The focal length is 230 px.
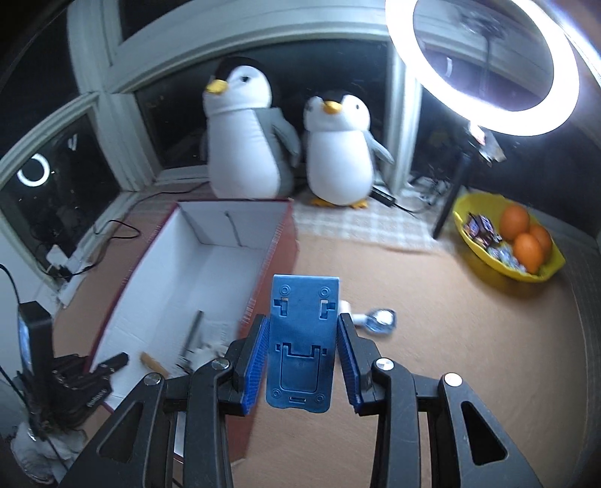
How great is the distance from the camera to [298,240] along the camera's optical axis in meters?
0.390

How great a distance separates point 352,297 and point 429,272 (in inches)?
5.28

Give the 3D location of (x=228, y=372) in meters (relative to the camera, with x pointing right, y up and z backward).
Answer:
(-0.027, -0.041, -0.075)

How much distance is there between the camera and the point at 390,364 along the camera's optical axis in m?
0.077

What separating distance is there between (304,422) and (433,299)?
24.2 centimetres

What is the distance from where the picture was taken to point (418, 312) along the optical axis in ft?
0.947

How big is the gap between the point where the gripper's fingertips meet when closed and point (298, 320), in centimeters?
1.5

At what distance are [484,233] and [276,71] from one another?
50.1 centimetres

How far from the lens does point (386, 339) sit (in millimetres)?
272

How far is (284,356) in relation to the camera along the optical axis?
112 mm

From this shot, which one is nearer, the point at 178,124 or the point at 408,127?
the point at 408,127

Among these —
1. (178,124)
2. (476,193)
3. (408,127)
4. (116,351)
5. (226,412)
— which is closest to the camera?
(226,412)

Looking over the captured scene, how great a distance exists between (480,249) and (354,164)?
249 mm

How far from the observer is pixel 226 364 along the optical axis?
78 mm

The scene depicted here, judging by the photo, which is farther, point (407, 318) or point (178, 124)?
point (178, 124)

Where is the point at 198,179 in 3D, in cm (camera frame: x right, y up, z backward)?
(-28.5, 22.7, -57.0)

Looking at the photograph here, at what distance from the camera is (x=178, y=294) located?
0.338 meters

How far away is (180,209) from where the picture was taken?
0.333 meters

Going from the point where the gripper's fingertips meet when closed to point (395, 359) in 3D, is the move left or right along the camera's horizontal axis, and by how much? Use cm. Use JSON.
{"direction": "right", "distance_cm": 11.5}

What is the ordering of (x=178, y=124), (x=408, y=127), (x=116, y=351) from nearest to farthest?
(x=116, y=351), (x=408, y=127), (x=178, y=124)

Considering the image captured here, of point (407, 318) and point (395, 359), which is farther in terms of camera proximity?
point (407, 318)

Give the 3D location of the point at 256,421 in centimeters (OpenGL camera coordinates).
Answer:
(-5.3, -18.6, -22.0)

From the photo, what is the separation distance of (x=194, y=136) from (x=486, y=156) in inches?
26.10

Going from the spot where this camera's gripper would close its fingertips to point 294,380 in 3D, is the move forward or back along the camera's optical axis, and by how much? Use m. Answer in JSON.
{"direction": "back", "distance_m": 0.022}

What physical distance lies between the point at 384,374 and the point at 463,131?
392 mm

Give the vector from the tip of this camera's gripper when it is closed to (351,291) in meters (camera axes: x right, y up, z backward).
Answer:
(0.069, -0.007, -0.192)

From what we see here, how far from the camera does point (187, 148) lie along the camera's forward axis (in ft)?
1.785
